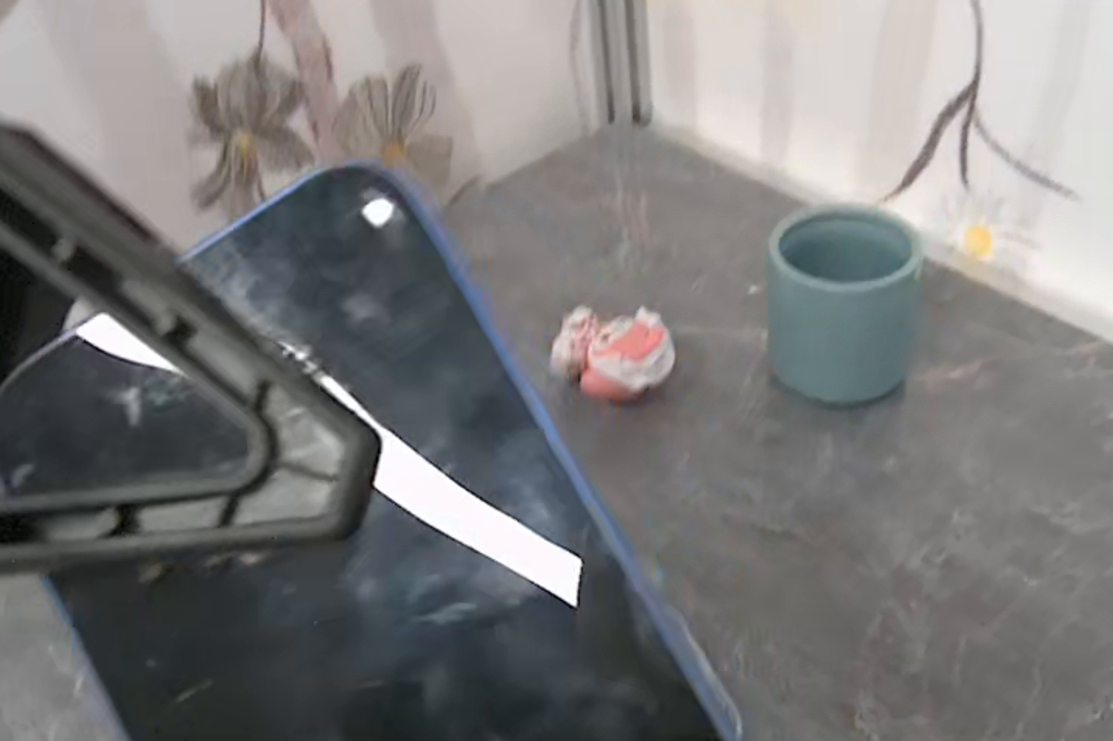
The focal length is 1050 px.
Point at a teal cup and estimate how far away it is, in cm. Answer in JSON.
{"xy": [840, 250], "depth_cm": 56.0}
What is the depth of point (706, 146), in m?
0.83
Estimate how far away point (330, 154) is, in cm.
73.1
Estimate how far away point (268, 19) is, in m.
0.67
